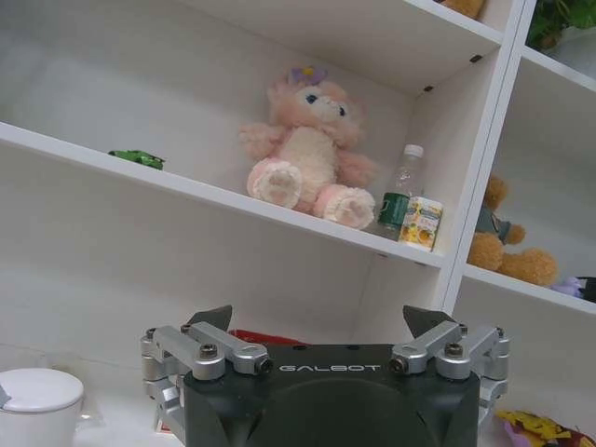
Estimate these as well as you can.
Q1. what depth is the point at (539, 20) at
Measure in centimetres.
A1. Approx. 65.7 cm.

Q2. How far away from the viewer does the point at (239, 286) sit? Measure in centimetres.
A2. Approx. 70.9 cm.

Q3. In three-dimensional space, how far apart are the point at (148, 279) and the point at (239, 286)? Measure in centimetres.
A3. Approx. 16.7 cm.

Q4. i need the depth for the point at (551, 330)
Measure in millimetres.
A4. Approx. 869 mm.

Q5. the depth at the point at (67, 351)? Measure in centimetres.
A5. Approx. 64.8 cm.

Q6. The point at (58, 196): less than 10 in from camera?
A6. No.

